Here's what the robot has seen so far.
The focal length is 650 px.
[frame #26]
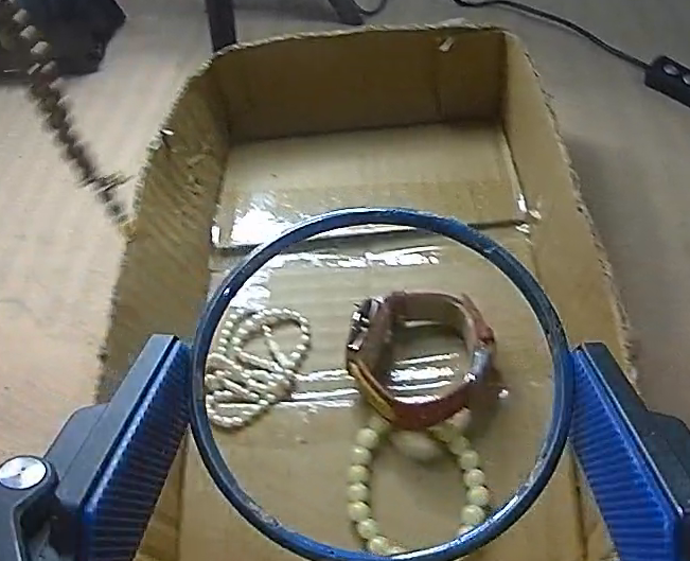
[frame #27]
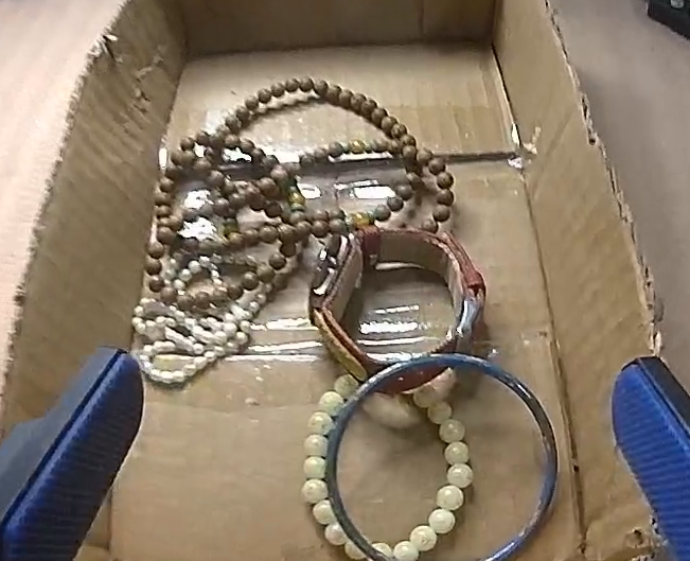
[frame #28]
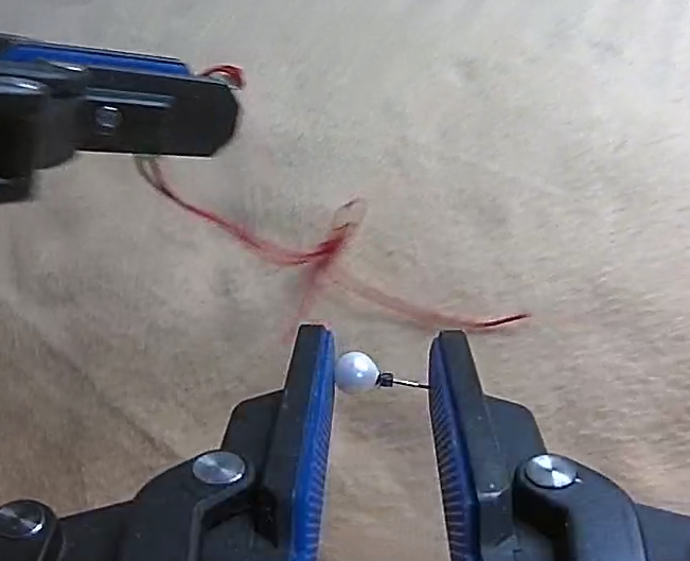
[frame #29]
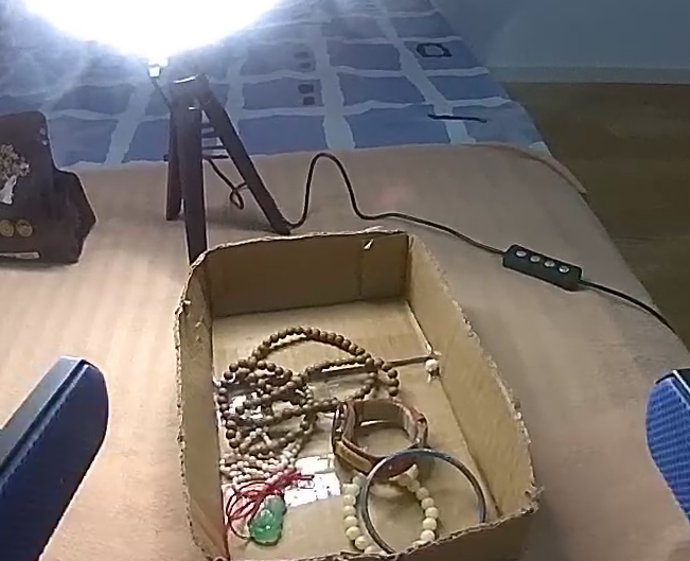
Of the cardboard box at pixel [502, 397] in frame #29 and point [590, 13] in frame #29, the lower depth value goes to the cardboard box at pixel [502, 397] in frame #29.
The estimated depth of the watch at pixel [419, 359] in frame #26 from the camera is 271 mm.
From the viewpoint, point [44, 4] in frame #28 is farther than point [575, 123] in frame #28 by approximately 87 mm.
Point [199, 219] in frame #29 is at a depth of 526 mm.
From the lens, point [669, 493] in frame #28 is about 153 mm away.
